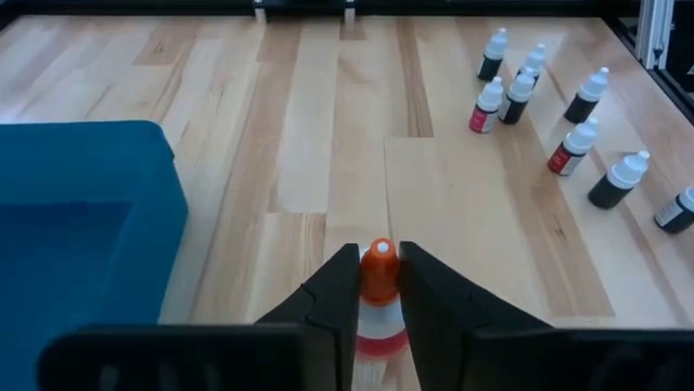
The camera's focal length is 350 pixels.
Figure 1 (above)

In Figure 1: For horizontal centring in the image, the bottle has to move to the left.
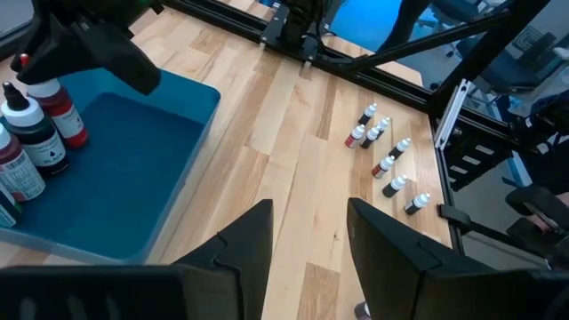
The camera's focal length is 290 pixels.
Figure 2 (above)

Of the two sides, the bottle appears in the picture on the left.
